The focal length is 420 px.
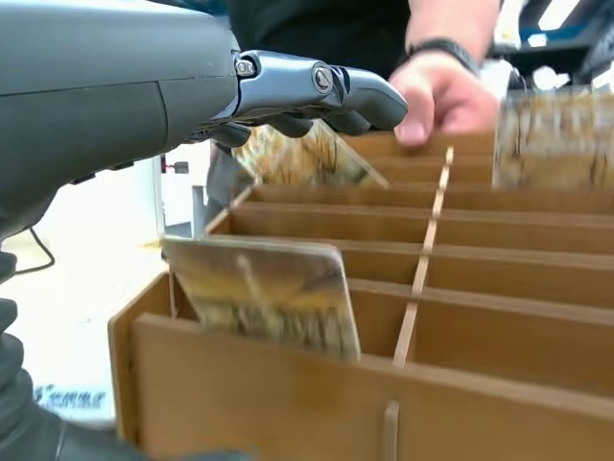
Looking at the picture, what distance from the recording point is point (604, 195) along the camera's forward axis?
0.463 ft

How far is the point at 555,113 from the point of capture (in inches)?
5.53

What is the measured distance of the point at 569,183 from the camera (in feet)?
0.48

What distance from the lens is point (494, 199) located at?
150mm
